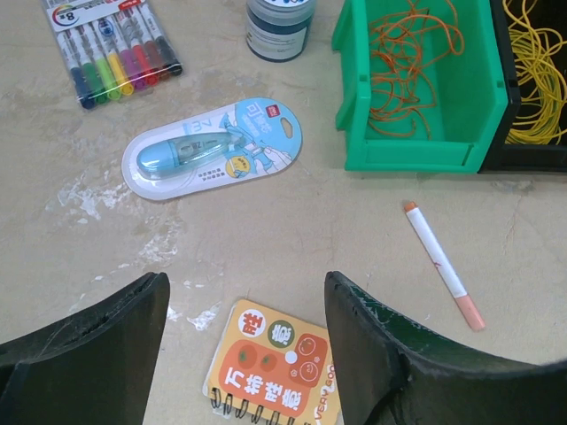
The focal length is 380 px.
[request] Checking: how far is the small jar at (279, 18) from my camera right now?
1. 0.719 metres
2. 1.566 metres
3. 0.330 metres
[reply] 3
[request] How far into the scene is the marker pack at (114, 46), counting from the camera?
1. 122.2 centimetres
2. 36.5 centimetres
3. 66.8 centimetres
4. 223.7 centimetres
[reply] 2
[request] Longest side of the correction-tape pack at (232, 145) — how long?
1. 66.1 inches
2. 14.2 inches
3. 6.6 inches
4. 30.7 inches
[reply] 3
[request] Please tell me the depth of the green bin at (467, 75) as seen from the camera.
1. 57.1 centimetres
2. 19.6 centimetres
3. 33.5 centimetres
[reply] 3
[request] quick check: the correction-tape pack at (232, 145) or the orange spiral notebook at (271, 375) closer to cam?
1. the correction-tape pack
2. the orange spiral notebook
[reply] 2
